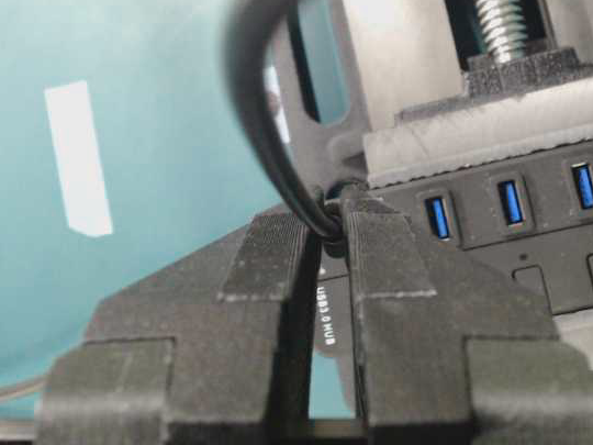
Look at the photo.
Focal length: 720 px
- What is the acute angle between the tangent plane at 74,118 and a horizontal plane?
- 0 deg
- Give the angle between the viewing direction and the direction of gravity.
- 13 deg
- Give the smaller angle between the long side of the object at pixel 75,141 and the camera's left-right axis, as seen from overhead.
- 78 deg
